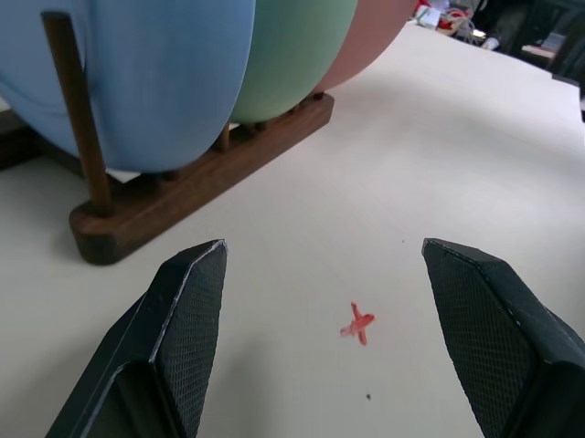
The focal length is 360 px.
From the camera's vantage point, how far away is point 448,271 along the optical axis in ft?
0.296

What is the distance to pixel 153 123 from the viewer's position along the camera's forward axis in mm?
132

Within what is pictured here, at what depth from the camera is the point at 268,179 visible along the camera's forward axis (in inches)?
9.31

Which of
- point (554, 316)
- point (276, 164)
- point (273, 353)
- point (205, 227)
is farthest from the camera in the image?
point (276, 164)

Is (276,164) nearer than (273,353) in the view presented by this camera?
No

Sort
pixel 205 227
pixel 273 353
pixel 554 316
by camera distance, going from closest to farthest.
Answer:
pixel 554 316 < pixel 273 353 < pixel 205 227

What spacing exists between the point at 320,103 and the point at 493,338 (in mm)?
249

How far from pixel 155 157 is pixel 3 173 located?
114 millimetres

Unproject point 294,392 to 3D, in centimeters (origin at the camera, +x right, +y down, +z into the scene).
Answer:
(0.1, 6.5, 13.5)

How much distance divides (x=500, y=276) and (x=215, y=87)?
3.98 inches

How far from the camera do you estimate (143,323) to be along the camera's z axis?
0.211 ft

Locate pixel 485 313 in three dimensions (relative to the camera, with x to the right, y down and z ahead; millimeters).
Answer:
(39, 19, 72)

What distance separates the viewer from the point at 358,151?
0.925 feet

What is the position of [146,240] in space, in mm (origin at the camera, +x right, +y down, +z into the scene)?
(-71, 10, 176)

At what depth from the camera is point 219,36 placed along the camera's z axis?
109mm

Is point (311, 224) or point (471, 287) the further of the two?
point (311, 224)

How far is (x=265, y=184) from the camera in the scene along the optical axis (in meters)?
0.232

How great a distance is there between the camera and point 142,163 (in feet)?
0.502

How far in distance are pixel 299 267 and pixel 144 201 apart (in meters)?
0.082

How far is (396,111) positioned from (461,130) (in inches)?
2.48

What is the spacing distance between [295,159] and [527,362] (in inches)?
8.41

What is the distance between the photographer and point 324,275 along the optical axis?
183 millimetres

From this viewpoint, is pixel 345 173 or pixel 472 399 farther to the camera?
pixel 345 173
